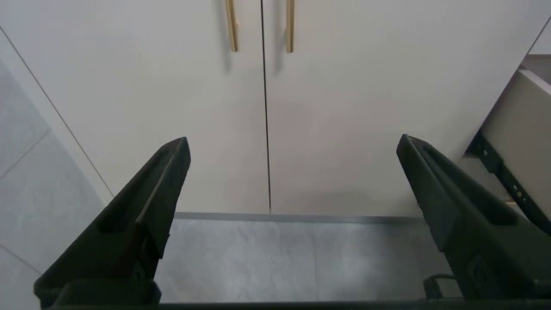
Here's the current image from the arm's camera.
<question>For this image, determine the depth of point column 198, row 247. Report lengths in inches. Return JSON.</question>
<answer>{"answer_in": 32.5}</answer>
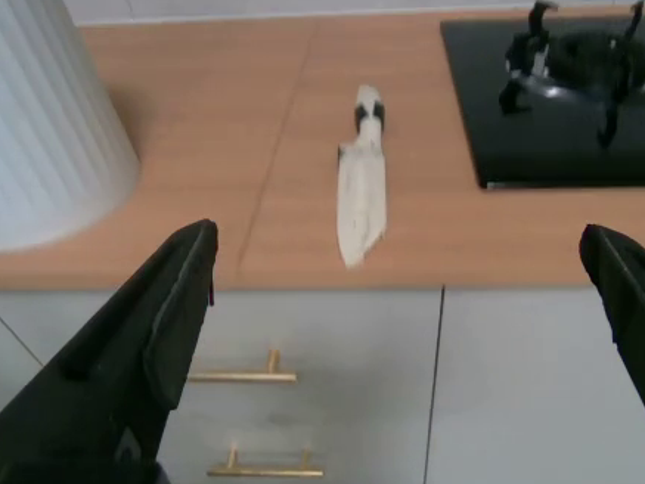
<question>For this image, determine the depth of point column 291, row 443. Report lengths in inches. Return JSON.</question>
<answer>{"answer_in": 25.4}</answer>
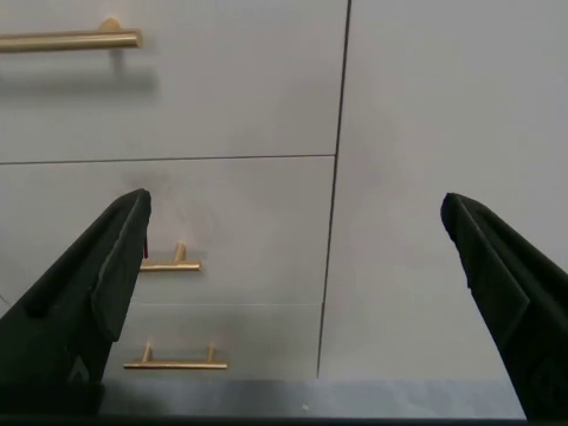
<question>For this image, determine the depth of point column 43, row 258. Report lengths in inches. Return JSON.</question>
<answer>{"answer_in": 15.9}</answer>
